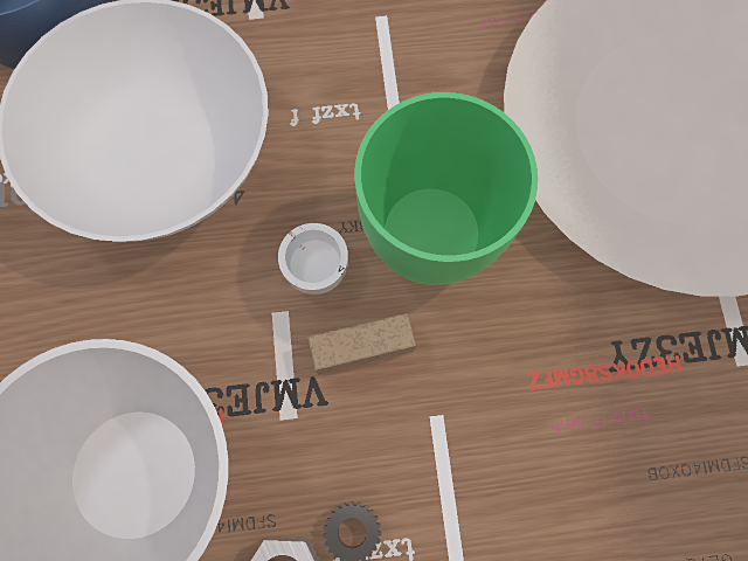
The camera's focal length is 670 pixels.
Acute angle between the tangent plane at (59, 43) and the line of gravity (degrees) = 18
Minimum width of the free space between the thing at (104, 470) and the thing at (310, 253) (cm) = 8.3
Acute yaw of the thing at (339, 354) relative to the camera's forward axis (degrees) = 76
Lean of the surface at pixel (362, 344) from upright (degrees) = 90
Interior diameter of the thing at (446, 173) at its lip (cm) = 8.5
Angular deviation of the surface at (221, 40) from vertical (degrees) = 21
